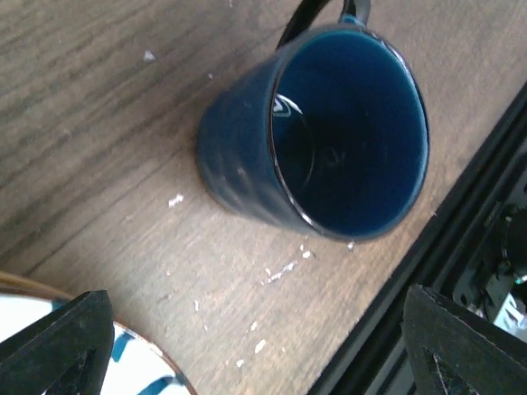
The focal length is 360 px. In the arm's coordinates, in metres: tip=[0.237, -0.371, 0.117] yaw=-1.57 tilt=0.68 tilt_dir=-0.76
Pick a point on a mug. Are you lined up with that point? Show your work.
Mug: pixel (313, 146)
Going straight down, the gripper lands at: (159, 253)
Error right in the picture ≈ 0.094 m
Error up in the picture ≈ 0.061 m
Picture right, in the arm's axes = (cos(yaw), sin(yaw)) = (cos(-1.57), sin(-1.57)) = (0.001, -1.000)
Picture up, in the arm's axes = (-sin(yaw), cos(yaw)) = (1.000, 0.001)
Move = error right × picture right + error up × picture up = 0.094 × (0.001, -1.000) + 0.061 × (1.000, 0.001) = (0.061, -0.094) m
Goal = tip + move = (0.237, -0.371) + (0.061, -0.094) = (0.298, -0.465) m
Distance to move = √(0.061² + (-0.094)²) = 0.112 m
Lined up (within 0.02 m)? 0.112 ≥ 0.02, so no
